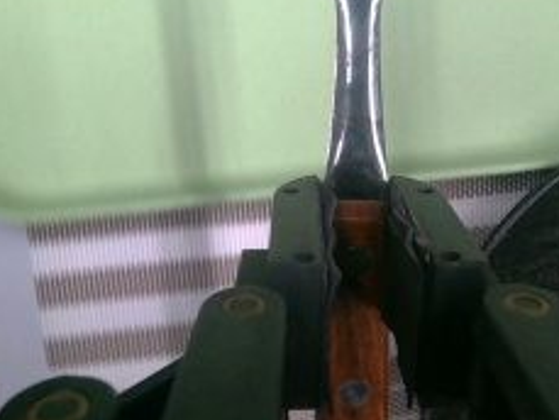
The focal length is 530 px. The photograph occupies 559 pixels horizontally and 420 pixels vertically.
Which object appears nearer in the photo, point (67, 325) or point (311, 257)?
point (311, 257)

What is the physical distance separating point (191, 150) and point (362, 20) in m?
0.097

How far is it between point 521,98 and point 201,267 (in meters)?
0.130

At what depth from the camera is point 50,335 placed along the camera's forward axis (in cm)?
19.5

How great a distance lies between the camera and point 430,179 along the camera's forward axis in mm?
186

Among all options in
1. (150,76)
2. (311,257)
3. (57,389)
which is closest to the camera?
(57,389)

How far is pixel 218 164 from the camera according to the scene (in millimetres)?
184

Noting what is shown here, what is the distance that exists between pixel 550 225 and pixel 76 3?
17.4cm

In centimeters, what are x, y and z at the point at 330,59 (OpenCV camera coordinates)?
(1.8, -5.2, 18.0)

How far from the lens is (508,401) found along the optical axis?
61 mm

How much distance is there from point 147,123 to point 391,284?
0.385 feet

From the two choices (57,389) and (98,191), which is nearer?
(57,389)

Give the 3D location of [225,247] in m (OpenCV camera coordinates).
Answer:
(-0.019, 0.013, 0.191)

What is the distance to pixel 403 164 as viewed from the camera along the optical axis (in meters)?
0.187

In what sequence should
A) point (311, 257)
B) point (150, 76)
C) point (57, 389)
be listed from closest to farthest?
point (57, 389) < point (311, 257) < point (150, 76)

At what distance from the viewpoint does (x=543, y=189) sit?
0.169 metres

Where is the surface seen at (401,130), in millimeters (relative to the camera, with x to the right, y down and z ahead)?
(43, -28, 185)

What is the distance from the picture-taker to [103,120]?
0.180 m

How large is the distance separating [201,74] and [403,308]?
0.122 metres

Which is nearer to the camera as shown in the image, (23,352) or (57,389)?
(57,389)

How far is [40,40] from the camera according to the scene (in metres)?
0.175

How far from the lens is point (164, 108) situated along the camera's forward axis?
18.0 cm

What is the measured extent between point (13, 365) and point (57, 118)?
0.296 feet
